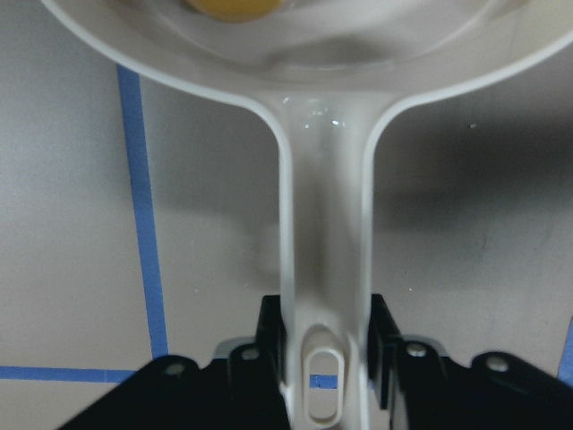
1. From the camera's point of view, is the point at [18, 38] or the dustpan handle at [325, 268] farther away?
The point at [18, 38] is deeper.
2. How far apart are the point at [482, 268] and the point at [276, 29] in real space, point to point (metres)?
Roughly 0.159 m in a straight line.
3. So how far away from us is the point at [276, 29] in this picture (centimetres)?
17.9 cm from the camera.
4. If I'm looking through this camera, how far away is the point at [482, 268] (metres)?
Depth: 0.223 m.
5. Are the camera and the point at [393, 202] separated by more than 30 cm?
Nope
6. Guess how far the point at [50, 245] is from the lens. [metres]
0.221 m.
